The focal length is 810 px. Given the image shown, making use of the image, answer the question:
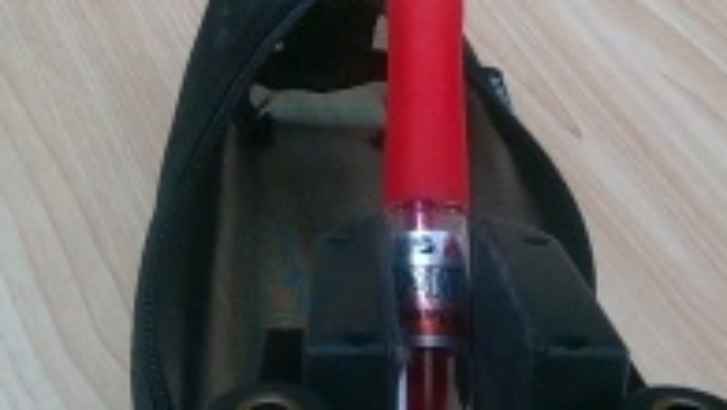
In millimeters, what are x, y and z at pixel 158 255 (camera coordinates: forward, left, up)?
(151, 38, -10)

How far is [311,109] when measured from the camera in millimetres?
255

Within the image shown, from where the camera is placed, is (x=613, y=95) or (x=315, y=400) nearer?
(x=315, y=400)

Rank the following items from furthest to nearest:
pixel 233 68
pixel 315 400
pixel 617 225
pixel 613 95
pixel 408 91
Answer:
1. pixel 613 95
2. pixel 617 225
3. pixel 233 68
4. pixel 408 91
5. pixel 315 400

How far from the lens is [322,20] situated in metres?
0.219

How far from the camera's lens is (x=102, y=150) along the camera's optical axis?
0.809 ft

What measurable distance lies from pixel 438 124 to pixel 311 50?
0.345ft

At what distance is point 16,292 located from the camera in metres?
0.218

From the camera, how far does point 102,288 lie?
0.222 metres

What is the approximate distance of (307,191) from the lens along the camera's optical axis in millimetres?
245

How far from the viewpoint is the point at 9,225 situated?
0.229m

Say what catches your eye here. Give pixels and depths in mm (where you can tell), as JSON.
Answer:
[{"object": "open black pencil case", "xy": [203, 206]}, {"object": "red pen", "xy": [426, 132], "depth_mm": 130}]

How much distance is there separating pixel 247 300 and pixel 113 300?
0.121 feet

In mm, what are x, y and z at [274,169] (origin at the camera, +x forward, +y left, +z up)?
(248, 27, 10)

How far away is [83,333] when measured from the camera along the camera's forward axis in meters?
0.214

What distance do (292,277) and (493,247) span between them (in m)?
0.134

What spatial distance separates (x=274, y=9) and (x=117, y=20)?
10.5 cm
